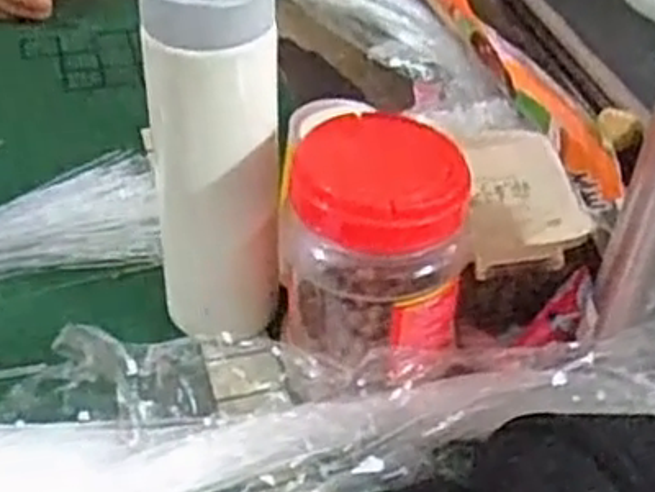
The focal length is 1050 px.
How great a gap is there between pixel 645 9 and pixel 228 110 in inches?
12.59

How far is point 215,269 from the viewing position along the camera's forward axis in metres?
0.562

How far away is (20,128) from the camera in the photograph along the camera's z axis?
0.779m

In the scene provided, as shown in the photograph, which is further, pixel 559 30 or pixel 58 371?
pixel 559 30

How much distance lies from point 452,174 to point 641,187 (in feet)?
0.289

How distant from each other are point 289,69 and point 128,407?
42.4cm

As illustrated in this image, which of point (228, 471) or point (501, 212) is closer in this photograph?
point (228, 471)

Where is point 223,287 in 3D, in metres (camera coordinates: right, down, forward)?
(-0.055, 0.022, 0.566)

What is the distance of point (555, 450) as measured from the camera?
0.457m

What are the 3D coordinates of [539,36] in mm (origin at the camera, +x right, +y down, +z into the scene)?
(148, -145, 726)

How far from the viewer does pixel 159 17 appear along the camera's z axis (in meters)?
0.482

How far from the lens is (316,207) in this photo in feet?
1.605

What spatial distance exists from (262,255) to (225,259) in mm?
20

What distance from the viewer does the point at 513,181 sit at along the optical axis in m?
0.622

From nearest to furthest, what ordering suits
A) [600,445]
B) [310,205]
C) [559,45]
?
1. [600,445]
2. [310,205]
3. [559,45]

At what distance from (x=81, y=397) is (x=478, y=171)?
265 millimetres

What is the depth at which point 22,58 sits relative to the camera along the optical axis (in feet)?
2.804

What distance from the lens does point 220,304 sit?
571 millimetres

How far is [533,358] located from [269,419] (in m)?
0.147

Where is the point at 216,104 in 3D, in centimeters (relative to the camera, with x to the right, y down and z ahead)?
(-5.3, -6.8, 50.5)

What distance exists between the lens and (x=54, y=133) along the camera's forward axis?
30.67 inches

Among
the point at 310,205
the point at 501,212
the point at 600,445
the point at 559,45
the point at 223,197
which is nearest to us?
the point at 600,445

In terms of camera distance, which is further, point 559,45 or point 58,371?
point 559,45
